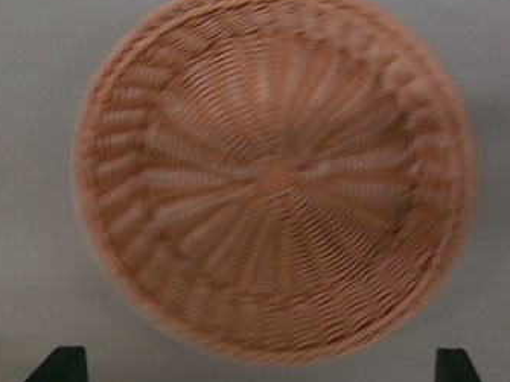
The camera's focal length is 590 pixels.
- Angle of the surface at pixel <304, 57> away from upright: 87 degrees
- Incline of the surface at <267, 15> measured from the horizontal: 63 degrees
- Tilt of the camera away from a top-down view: 18 degrees
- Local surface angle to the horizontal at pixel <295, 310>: 42 degrees
